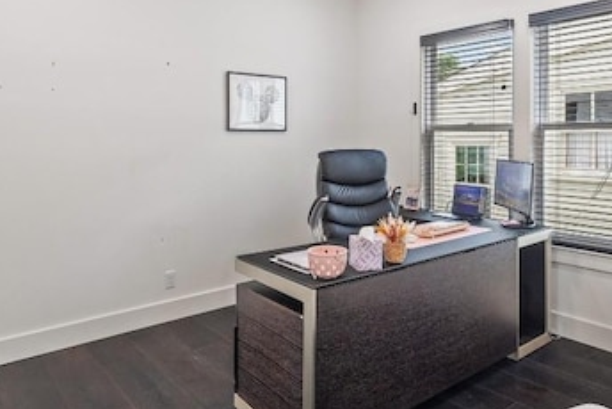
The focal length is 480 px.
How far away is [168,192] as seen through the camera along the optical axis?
11.7 feet

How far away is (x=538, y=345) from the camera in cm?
304

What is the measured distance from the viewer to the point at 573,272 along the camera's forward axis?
10.2 feet

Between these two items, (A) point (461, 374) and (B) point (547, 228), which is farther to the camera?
(B) point (547, 228)

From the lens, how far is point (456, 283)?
7.89 feet

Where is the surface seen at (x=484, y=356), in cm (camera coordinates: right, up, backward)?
(97, -80, -264)

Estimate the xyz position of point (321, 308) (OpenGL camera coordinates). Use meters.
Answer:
(0.06, -0.38, -1.87)

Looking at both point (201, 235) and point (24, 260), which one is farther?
point (201, 235)

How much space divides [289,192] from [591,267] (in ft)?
7.74

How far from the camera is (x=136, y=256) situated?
11.4 feet

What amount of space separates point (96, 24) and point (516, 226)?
10.0ft

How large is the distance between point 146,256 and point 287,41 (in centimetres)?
208

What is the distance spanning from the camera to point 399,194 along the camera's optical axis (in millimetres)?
3536

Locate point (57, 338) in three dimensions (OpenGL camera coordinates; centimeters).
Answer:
(-153, -81, -323)

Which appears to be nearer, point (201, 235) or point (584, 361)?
point (584, 361)

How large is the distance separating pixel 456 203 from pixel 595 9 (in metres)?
1.53

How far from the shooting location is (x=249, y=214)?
4012 mm

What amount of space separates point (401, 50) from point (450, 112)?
76 cm

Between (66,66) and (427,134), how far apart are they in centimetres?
276

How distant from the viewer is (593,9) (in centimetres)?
277

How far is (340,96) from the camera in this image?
4.48 m

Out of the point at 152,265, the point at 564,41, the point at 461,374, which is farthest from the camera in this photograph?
the point at 152,265

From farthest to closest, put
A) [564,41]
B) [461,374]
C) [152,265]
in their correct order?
[152,265], [564,41], [461,374]
